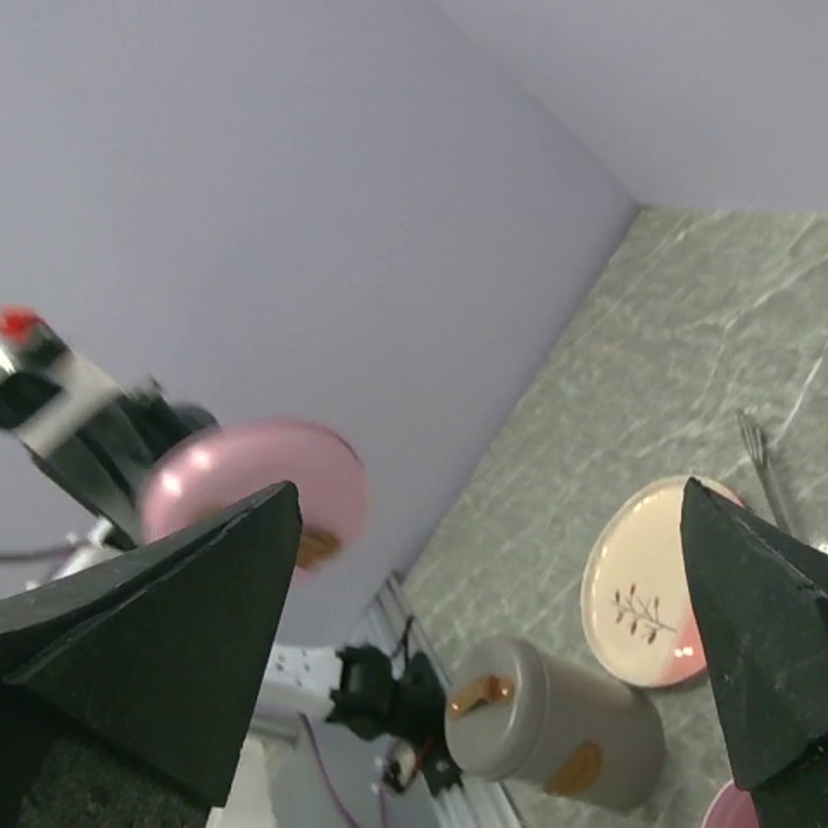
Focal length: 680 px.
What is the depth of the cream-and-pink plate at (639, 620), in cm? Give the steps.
Physical span ≈ 19.9 cm
Edges: (630, 498), (648, 687)
Span in the image = √((648 - 630)² + (687 - 498)²) = 190 px
Distance from the camera = focal length · physical span / span in the image = 680 · 19.9 / 190 = 71.2 cm
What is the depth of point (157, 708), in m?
0.091
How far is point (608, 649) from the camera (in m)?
0.671
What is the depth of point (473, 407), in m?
1.072
